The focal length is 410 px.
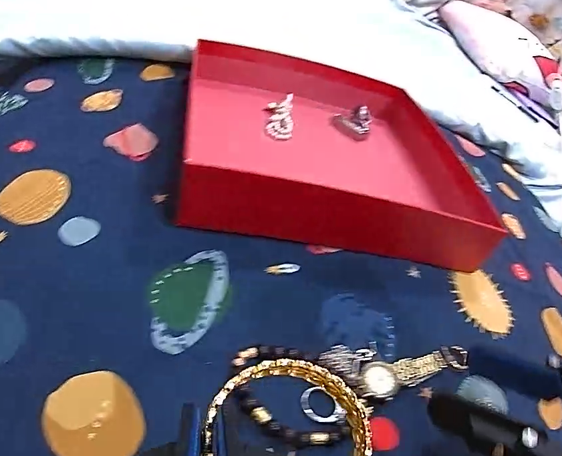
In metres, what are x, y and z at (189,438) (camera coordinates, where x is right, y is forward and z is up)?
(-0.022, 0.091, -0.052)

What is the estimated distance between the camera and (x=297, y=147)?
1.197 ft

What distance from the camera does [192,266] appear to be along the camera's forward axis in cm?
23.2

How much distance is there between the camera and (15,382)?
0.493 ft

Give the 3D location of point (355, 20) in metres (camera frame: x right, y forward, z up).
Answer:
(0.173, 0.789, 0.445)

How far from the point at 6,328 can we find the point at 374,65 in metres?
0.55

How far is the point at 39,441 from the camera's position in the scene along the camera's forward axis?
0.14 meters

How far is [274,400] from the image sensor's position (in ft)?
0.62

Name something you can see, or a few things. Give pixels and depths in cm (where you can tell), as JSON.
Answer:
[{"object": "gold bracelet", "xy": [348, 409]}, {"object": "red box", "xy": [331, 212], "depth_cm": 25.6}]

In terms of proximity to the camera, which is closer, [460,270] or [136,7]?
[460,270]

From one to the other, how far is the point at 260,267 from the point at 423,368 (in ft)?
0.39

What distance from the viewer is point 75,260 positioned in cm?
21.1

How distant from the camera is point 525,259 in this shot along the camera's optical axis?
1.237ft

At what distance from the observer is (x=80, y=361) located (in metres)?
0.17

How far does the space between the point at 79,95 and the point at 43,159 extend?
0.11 meters

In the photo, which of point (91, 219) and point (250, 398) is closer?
point (250, 398)

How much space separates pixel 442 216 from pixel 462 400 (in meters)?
0.14

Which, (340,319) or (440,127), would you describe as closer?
(340,319)
